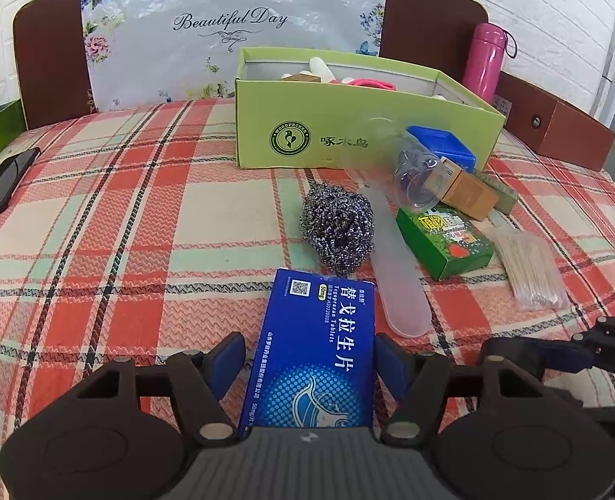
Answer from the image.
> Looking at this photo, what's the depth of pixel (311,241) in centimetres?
20.4
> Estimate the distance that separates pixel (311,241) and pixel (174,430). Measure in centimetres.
15.7
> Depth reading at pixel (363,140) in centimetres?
28.3
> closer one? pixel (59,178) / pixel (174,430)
pixel (174,430)
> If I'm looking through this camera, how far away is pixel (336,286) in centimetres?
16.4
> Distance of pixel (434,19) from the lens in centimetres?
40.6
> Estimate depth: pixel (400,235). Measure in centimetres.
22.9
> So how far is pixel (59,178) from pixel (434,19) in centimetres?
60.0
